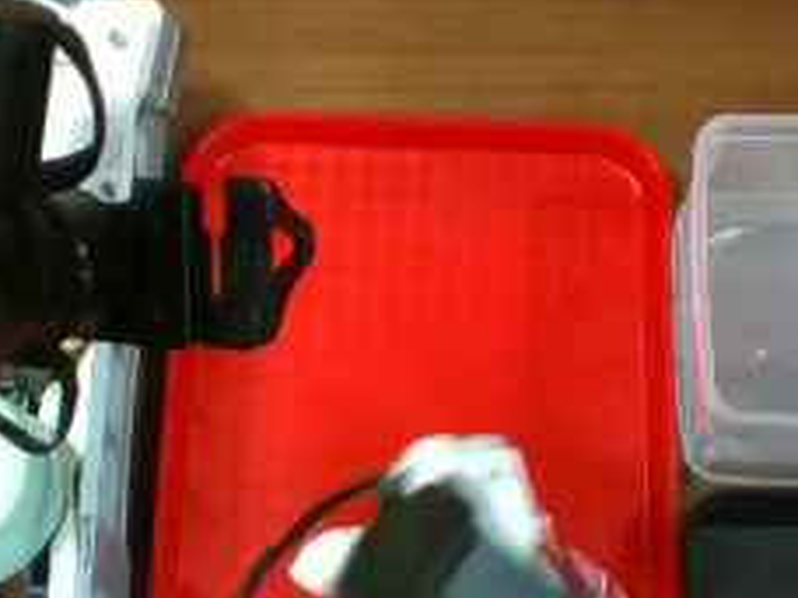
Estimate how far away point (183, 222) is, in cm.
60.0
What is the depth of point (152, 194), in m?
0.604
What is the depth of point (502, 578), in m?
0.511
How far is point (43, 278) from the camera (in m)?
0.567
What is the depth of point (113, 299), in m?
0.609
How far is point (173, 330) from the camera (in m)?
0.614
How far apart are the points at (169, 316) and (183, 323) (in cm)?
0.7
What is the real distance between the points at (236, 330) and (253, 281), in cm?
2.1
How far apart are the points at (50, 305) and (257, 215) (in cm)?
9.2
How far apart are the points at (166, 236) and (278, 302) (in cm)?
6.0
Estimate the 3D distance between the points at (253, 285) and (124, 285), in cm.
4.9
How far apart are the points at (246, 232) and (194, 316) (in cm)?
3.9
